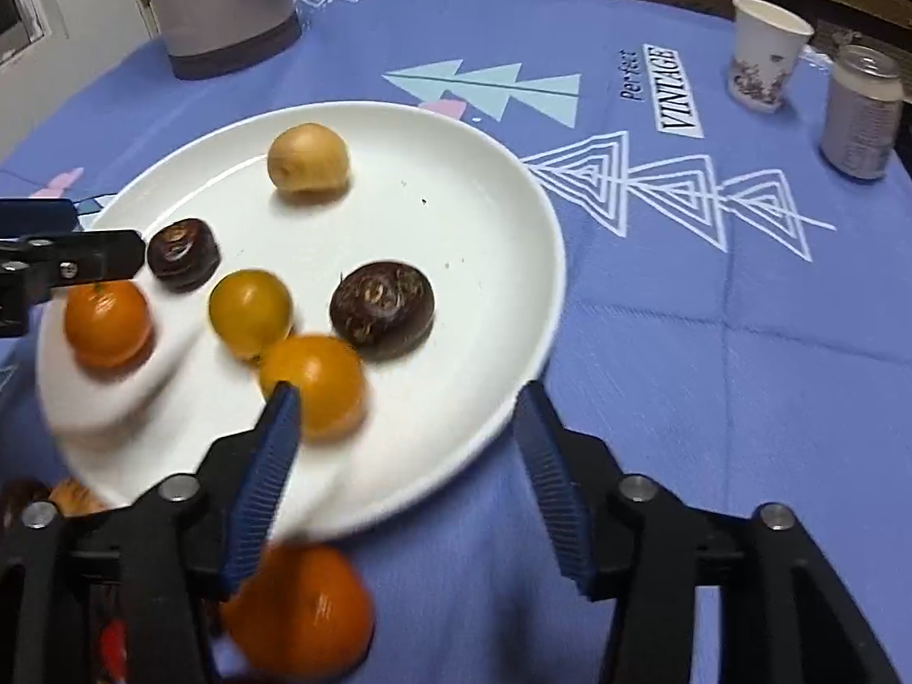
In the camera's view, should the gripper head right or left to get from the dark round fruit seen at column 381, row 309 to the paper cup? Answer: Right
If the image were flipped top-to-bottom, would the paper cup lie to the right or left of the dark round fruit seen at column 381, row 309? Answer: Right
